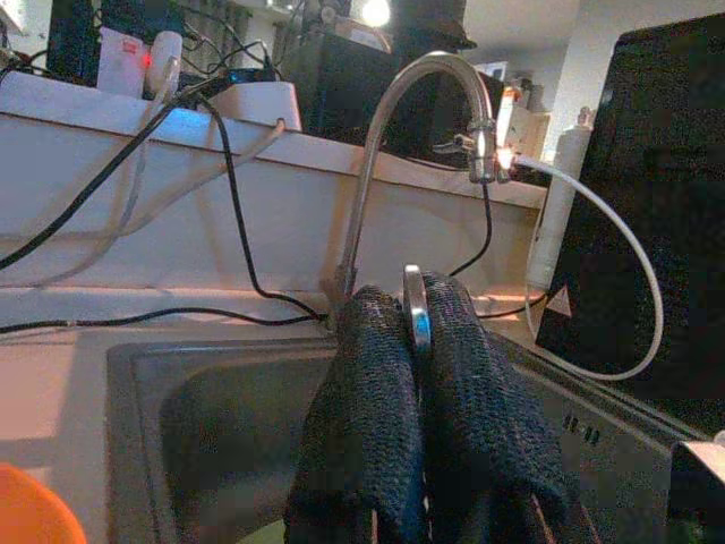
Q1. depth from camera for point (348,342)
Answer in a sentence.
A1. In camera coordinates, point (348,342) has a depth of 77 mm.

Q2. Between point (312,277) and the curved faucet at pixel (395,93), which is at greater depth? Answer in a sentence.
A2. Checking point (312,277) against the curved faucet at pixel (395,93), the farther from the camera turns out to be point (312,277).

Q3. Farther one, point (270,300) or point (514,499)? Answer in a sentence.
A3. Comparing how far point (270,300) and point (514,499) are from the camera, the farther is point (270,300).

Q4. please estimate depth for point (409,168)
Answer in a sentence.
A4. The range from the camera to point (409,168) is 621 mm.

Q5. Kindly provide the distance between the curved faucet at pixel (395,93) and point (409,168). Answer in a sentence.
A5. The distance from the curved faucet at pixel (395,93) to point (409,168) is 144 mm.

Q6. Let me know the depth of point (141,338). Answer in a sentence.
A6. The camera's distance to point (141,338) comes out to 463 mm.

